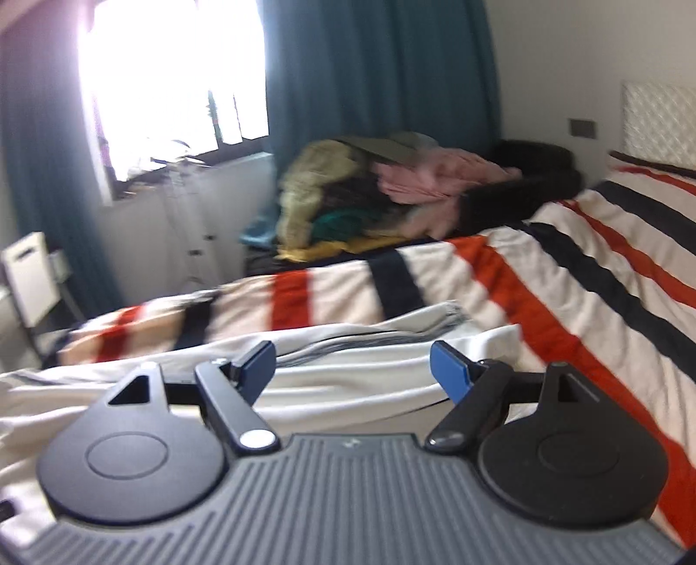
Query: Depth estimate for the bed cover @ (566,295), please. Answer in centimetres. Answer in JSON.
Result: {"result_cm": 50}
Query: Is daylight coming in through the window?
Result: Yes, bright daylight is coming in through the window.
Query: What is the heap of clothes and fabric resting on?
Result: The heap appears to be resting on a dark, padded piece of furniture beyond the bed.
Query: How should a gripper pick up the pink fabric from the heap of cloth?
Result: It should pinch a loose fold of the fabric and lift slowly so that the other items are not dragged along.
